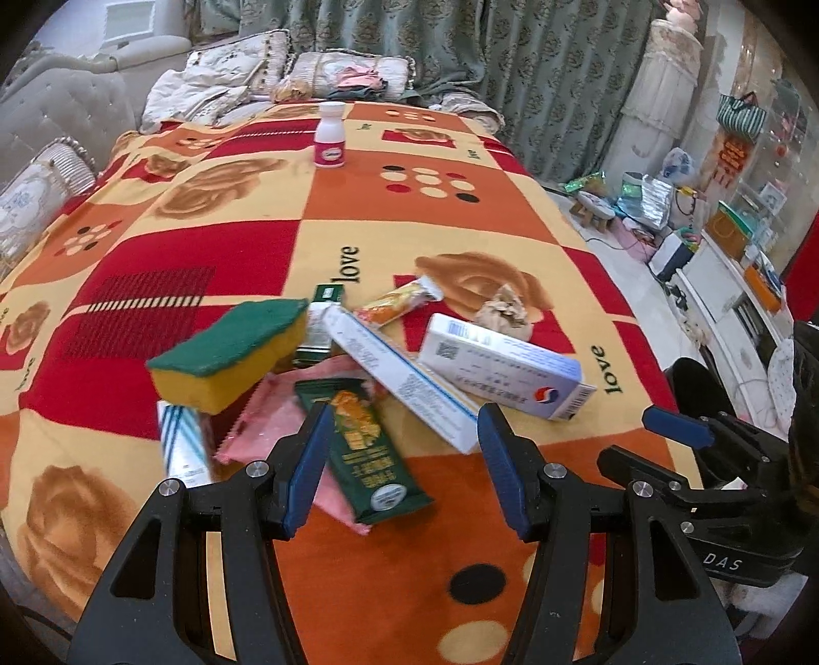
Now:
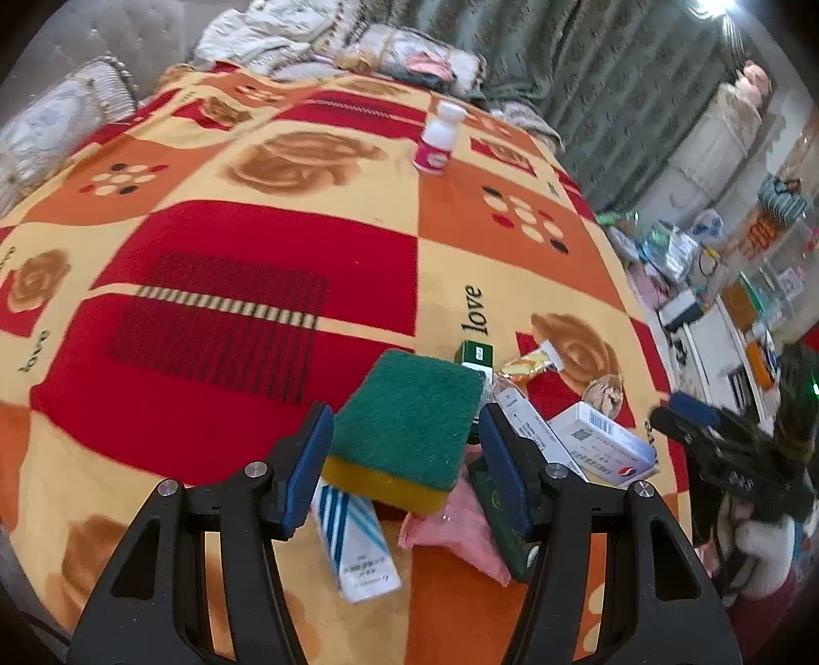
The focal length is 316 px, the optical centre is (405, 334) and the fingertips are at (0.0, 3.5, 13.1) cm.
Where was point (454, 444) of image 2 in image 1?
[232, 347]
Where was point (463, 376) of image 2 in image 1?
[282, 305]
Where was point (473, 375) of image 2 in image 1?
[292, 303]
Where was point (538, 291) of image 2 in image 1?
[430, 238]
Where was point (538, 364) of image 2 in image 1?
[404, 295]
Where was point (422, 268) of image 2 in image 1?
[299, 243]
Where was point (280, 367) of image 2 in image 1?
[171, 336]
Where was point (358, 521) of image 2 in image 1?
[185, 434]
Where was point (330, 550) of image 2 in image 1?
[164, 458]
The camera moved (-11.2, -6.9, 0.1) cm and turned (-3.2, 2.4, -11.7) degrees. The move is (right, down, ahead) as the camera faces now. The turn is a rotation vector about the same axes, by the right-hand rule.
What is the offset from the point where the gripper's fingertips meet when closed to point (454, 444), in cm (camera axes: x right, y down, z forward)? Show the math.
Same point in image 1: (232, 347)
Lens distortion: too large to triangulate
Depth by eye: about 13.7 cm
Right of the camera: about 2.2 cm
Down from the camera: about 5.0 cm
From the fingertips = (right, down, depth) - fingertips = (2.2, 5.0, 13.7) - (0.0, 3.5, 13.1) = (2.2, 1.5, 0.6) cm
Between the fingers? maybe
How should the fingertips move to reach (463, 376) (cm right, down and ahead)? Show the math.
Same point in image 1: (282, 305)
Lens distortion: small
Without the rotation = (282, 305) rotated by (3.2, -2.4, 11.7) degrees = (276, 260)
Disparity in x = 276 - 463 = -187 px
Pixels from centre = 276 - 405 = -129 px
Depth = (focal length * move right - pixels from centre * move ahead) / disparity = (316 * (-11.2) - (-129) * 0.1) / (-187) = (-3539.2 - (-12.9)) / (-187) = -3526.3 / (-187) = 18.9 cm
Right of the camera = (x - centre x) * depth / focal length = (463 - 405) * 18.9 / 316 = 3.5 cm
Down from the camera = (y - centre y) * depth / focal length = (376 - 334) * 18.9 / 316 = 2.5 cm
From the fingertips = (right, down, depth) - fingertips = (3.5, 2.5, 18.9) - (0.0, 3.5, 13.1) = (3.5, -1.0, 5.8) cm
Between the fingers? no
